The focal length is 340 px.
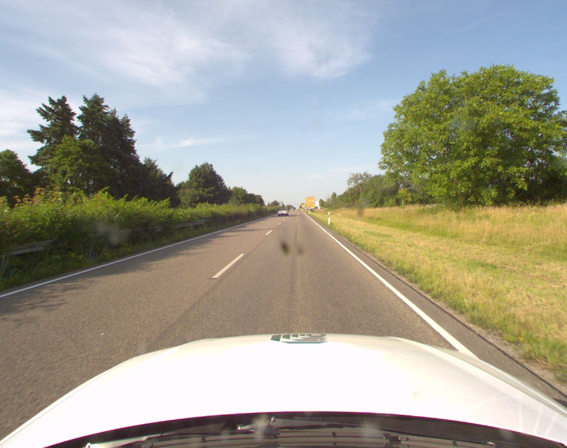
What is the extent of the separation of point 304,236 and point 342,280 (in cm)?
1100

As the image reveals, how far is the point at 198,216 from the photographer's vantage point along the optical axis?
2361 cm

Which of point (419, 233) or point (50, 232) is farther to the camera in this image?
point (419, 233)

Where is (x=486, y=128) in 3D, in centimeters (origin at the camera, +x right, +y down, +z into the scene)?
(1365, -633, 2197)

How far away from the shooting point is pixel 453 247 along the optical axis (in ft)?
40.5

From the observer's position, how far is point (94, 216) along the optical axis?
11818 mm

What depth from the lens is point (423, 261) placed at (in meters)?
8.75

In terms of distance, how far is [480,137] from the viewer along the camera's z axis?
22132 mm

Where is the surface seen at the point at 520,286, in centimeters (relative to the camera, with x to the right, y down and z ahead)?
(421, 110, 594)

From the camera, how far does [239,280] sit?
7436mm

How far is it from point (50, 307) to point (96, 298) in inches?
26.4

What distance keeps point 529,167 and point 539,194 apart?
17.0 ft

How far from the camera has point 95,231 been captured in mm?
11084

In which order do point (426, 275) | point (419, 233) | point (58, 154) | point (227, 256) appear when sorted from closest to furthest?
point (426, 275), point (227, 256), point (419, 233), point (58, 154)

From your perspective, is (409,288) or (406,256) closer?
(409,288)

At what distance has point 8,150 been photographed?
32.4 meters

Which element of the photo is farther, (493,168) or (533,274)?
(493,168)

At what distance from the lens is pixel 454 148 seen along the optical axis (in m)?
22.0

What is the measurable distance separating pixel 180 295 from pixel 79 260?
5.20m

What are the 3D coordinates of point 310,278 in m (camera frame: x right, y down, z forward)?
(0.59, 1.14, 7.37)

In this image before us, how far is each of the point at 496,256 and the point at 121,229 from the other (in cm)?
1268

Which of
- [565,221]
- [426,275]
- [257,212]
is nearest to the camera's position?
[426,275]

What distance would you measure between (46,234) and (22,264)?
3.80 ft
